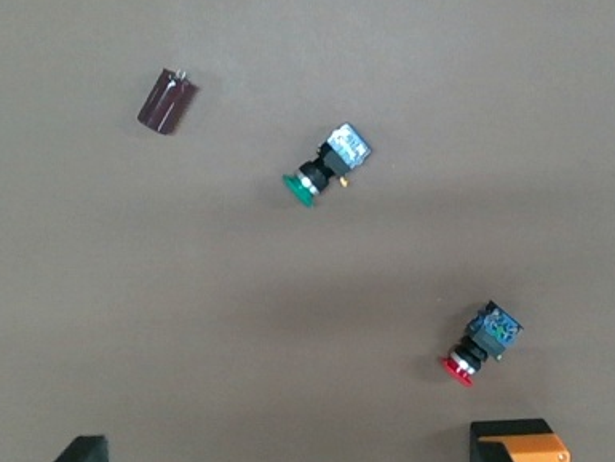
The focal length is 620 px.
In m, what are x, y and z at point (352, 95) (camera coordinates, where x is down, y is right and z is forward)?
(-0.122, 0.041, 0.554)

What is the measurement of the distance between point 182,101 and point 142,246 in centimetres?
14.2

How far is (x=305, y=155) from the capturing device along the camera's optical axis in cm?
56.6

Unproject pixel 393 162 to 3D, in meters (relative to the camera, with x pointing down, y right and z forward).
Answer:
(-0.063, 0.079, 0.564)

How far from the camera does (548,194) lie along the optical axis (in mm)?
563

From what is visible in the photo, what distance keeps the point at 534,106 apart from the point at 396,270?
0.196 meters

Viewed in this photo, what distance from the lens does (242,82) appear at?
0.556 meters

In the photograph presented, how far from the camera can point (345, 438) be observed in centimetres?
61.7

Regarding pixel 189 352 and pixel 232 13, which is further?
pixel 189 352

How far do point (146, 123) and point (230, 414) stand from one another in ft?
0.958

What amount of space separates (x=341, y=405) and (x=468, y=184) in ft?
0.814

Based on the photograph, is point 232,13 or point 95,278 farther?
point 95,278

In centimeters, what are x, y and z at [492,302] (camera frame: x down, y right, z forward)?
(6.8, 17.6, 57.8)

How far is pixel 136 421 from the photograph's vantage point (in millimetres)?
623

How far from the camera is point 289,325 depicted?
0.597 m

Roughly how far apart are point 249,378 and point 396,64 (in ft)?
1.076

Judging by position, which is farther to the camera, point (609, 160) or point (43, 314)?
point (43, 314)

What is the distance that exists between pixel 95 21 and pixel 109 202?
16.1 centimetres

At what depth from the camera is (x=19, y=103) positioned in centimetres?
56.8

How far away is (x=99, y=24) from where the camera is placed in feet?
1.810

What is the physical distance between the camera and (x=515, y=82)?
546 millimetres
